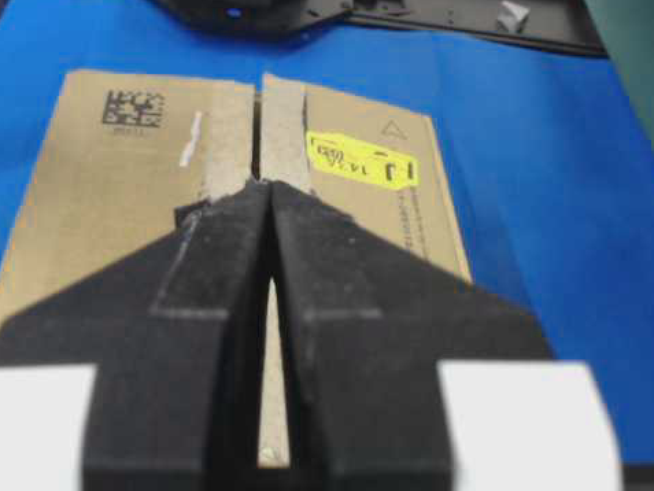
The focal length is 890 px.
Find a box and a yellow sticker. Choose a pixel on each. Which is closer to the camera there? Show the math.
Box: pixel (102, 217), depth ≈ 40.3 cm
Yellow sticker: pixel (361, 159), depth ≈ 46.3 cm
Compare the depths: 40.3 < 46.3
Closer to the camera: box
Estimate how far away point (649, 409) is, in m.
0.501
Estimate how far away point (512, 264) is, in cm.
58.3
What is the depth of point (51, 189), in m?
0.413
